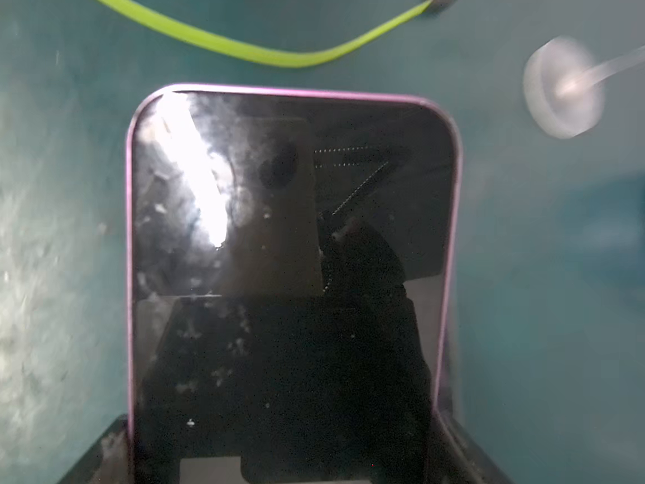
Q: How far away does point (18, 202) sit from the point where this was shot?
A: 155 mm
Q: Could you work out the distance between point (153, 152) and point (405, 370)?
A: 69 mm
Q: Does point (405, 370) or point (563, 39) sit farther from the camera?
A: point (563, 39)
